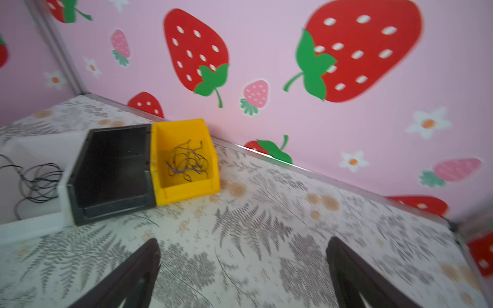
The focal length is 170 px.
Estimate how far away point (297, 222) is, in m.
0.36
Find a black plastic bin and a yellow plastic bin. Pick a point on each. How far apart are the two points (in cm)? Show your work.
Black plastic bin: at (110, 188), depth ~ 35.9 cm
Yellow plastic bin: at (173, 189), depth ~ 33.0 cm
Difference in the image plane ~ 14.4 cm
Depth difference = 35.9 - 33.0 = 2.9 cm
Distance = sqrt(difference in the image plane**2 + depth difference**2) = sqrt(14.4**2 + 2.9**2) = 14.7 cm
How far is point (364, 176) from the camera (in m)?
0.44
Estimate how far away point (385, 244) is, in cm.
34.4
